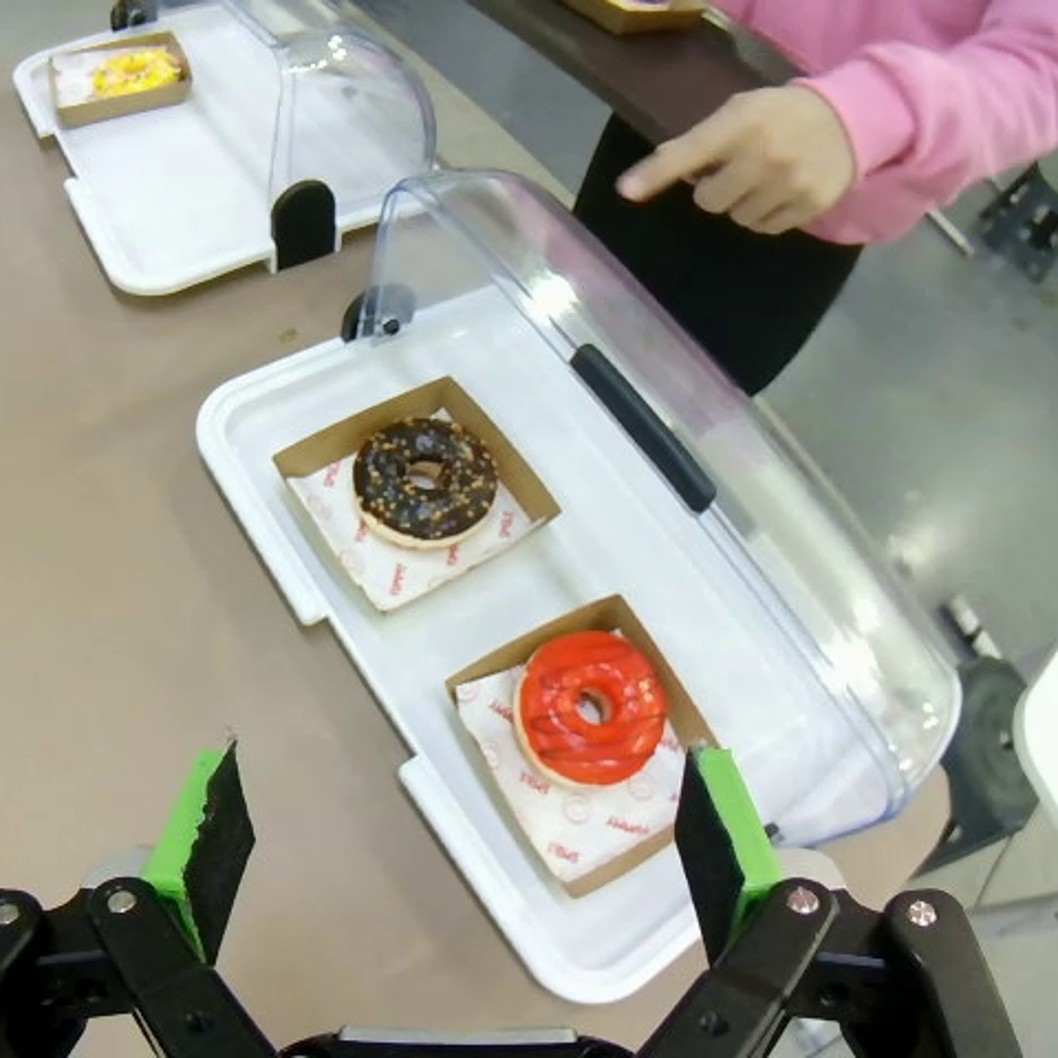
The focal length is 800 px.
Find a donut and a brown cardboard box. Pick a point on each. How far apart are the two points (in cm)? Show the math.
Donut: pixel (580, 671), depth: about 45.4 cm
Brown cardboard box: pixel (609, 616), depth: about 48.9 cm
Offset across the image: about 3.7 cm
Depth offset = 48.9 - 45.4 = 3.5 cm
Straight-line distance = sqrt(offset across the image^2 + depth offset^2) = sqrt(3.7^2 + 3.5^2) = 5.1 cm
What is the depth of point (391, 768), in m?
0.451
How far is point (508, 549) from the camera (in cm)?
52.5
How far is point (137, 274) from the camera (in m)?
0.555
